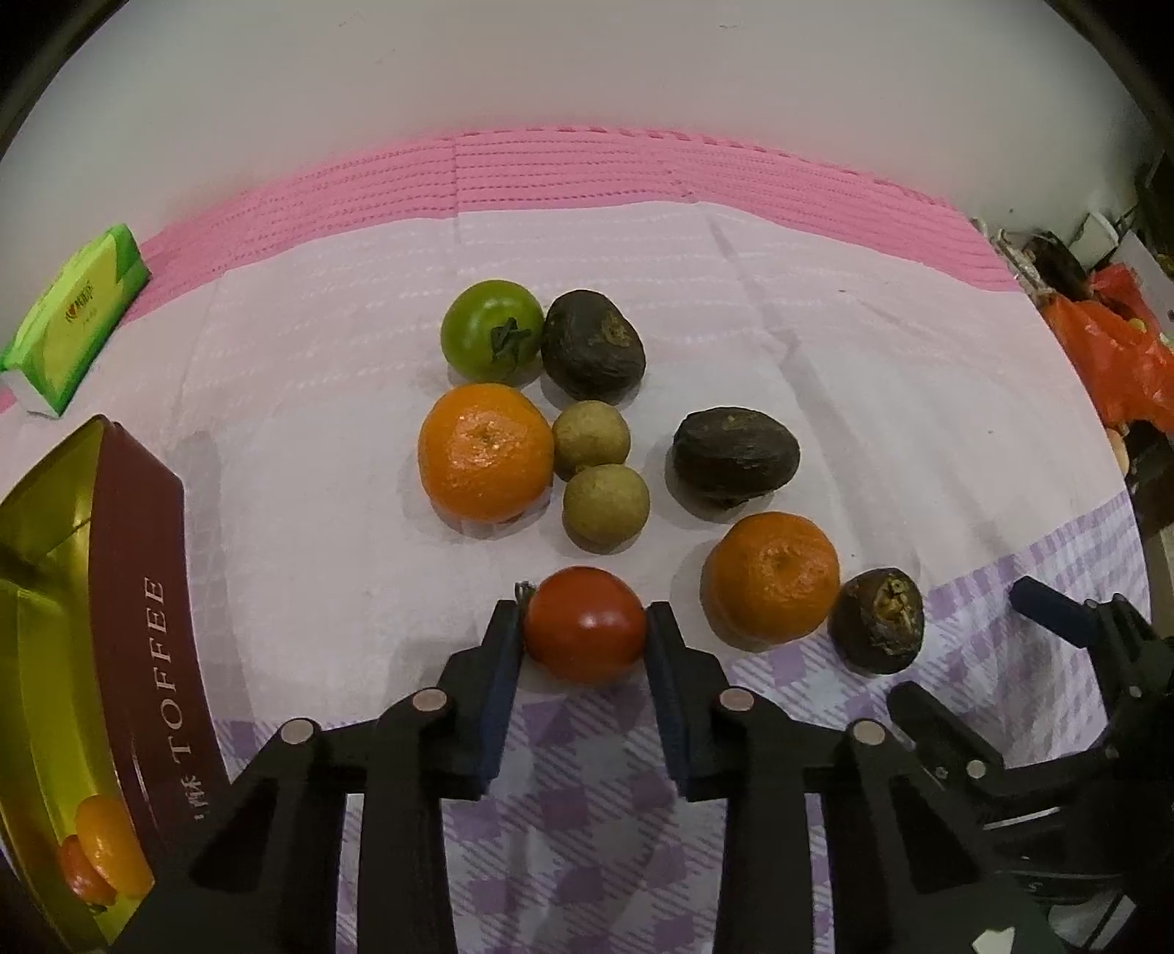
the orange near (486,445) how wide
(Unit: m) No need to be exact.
0.04 m.

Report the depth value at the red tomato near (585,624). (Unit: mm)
106 mm.

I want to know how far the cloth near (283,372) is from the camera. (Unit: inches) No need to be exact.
6 in.

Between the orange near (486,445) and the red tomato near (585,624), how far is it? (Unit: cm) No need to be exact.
5 cm.

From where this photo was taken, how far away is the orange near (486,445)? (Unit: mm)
118 mm.

